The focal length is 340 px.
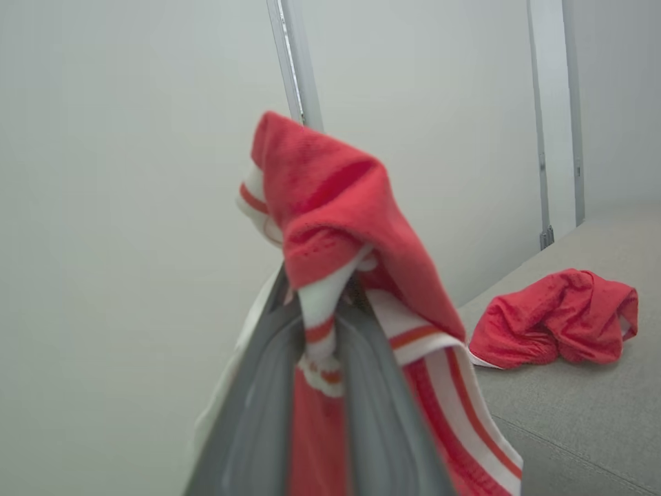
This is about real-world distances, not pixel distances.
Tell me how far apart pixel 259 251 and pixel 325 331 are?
625 mm

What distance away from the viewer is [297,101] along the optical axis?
68.3 centimetres

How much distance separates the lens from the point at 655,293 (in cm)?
54.2

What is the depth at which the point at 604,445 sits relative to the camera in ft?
1.133

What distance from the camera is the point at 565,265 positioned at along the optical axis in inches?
29.01

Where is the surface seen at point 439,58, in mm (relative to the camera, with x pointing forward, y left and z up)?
(865, -289, 501)

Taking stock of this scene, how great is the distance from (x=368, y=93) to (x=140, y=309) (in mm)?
643

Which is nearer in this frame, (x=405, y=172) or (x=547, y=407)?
(x=547, y=407)

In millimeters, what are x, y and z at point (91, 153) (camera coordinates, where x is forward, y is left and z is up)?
(498, 365, 145)

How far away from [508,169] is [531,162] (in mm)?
159

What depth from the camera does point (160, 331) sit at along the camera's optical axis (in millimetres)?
589

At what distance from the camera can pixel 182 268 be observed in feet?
1.967

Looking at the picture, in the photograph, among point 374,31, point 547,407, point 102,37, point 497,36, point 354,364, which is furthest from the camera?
point 497,36

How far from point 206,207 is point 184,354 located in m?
0.275

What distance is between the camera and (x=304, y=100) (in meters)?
0.686

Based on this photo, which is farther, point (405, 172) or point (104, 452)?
point (405, 172)

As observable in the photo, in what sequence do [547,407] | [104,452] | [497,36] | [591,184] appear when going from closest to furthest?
[547,407] < [104,452] < [497,36] < [591,184]

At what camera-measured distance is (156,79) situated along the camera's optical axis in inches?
21.00

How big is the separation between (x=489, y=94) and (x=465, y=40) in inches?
7.08

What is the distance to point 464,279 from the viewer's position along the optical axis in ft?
3.475

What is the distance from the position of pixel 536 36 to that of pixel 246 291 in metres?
1.273

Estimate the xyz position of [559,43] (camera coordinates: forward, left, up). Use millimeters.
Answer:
(1067, -759, 679)
